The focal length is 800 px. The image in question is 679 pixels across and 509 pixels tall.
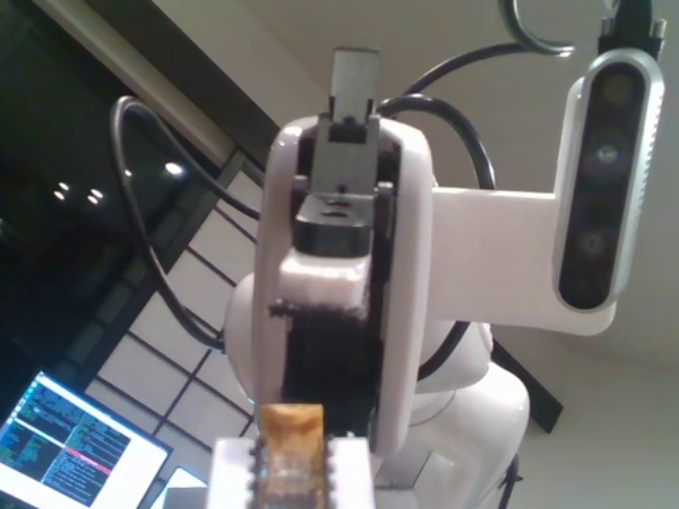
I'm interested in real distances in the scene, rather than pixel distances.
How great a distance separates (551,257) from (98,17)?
2867 mm

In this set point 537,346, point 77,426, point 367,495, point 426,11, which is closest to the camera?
point 367,495

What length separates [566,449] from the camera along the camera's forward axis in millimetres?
3679

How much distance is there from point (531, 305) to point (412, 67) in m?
2.68

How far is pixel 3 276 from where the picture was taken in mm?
2755

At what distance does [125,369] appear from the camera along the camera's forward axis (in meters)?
2.73

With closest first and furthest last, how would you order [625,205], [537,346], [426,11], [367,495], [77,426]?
1. [367,495]
2. [625,205]
3. [77,426]
4. [426,11]
5. [537,346]

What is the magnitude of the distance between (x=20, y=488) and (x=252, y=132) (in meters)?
1.56

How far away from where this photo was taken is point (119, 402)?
106.36 inches

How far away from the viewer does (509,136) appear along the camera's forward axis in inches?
113.49

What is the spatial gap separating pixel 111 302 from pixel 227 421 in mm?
607

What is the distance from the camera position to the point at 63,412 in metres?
2.25

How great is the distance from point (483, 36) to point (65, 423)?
1.72m

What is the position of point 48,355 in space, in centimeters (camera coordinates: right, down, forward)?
(-101.5, 35.1, 277.0)

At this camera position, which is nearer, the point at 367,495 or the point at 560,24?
the point at 367,495

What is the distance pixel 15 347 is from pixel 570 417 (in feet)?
8.10

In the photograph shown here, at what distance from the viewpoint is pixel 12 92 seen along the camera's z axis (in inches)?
109.43

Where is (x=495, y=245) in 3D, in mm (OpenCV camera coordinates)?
(57, -3, 300)

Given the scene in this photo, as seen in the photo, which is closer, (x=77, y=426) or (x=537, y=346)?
(x=77, y=426)

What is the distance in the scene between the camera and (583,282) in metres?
0.28

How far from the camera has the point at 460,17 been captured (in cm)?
255.5

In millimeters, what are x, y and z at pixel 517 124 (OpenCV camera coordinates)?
(610, -445, 2813)

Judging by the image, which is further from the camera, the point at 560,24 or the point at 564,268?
the point at 560,24
